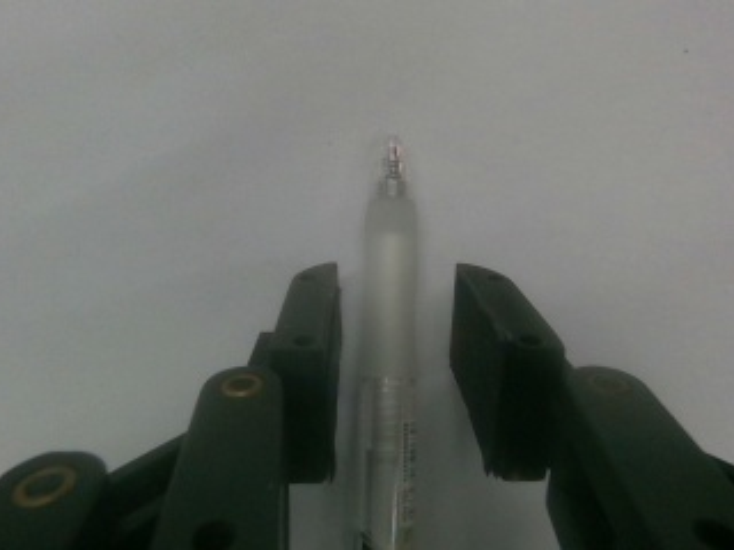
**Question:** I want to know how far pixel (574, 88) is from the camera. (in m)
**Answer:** Approx. 0.124 m

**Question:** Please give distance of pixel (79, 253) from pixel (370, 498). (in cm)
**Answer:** Approx. 8.2 cm

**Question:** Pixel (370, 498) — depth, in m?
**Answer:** Approx. 0.086 m

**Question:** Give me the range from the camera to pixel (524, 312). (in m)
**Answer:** Approx. 0.077 m

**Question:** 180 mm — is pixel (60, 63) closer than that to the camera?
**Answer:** Yep

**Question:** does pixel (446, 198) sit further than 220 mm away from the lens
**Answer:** Nope

